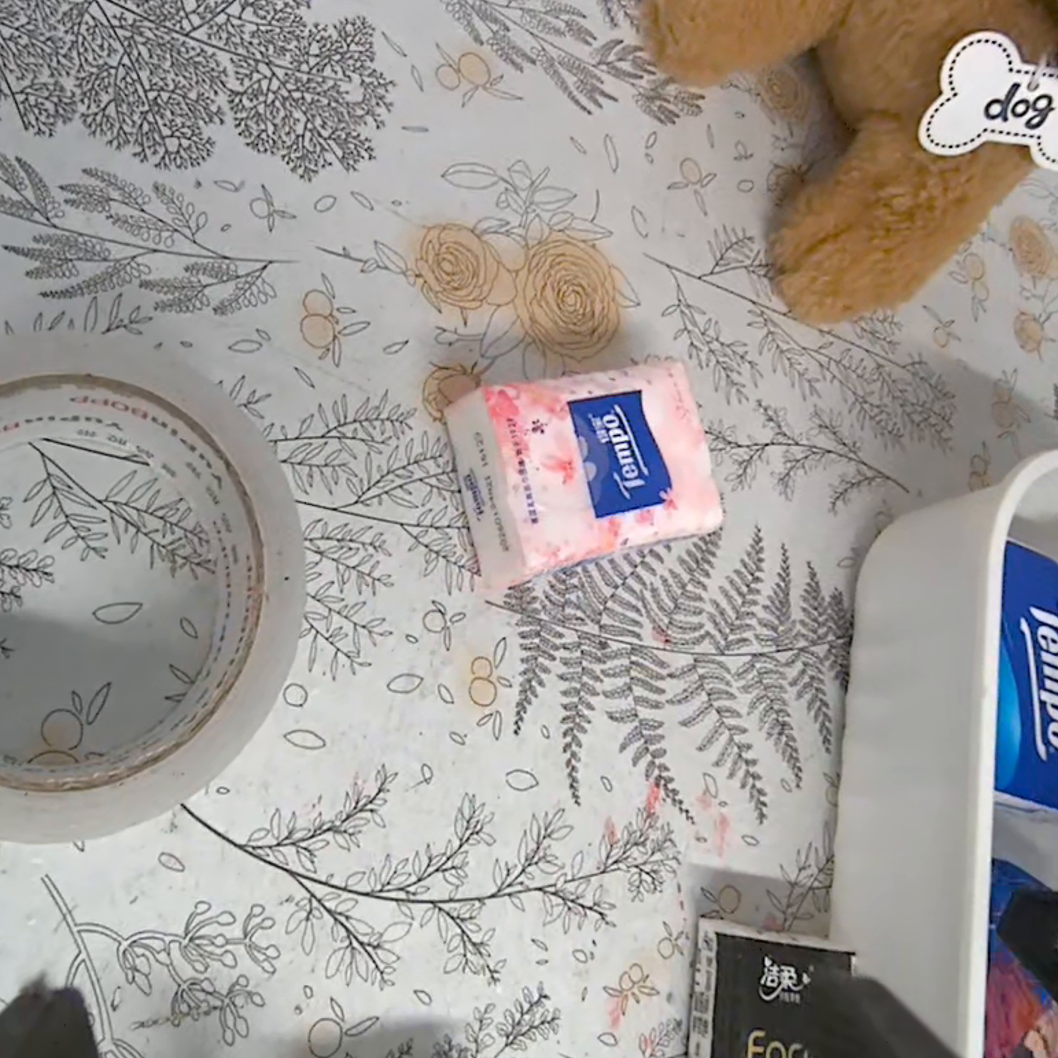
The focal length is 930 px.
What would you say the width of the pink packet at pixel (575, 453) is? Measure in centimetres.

4.8 cm

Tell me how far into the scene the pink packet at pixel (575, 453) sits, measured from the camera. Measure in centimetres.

Looks like 26.3 cm.

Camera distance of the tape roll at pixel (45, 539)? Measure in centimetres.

23.0 cm from the camera.

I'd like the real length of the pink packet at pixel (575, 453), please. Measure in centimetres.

I'd guess 7.8 cm.

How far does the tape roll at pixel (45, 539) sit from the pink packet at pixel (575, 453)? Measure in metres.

About 0.142 m.

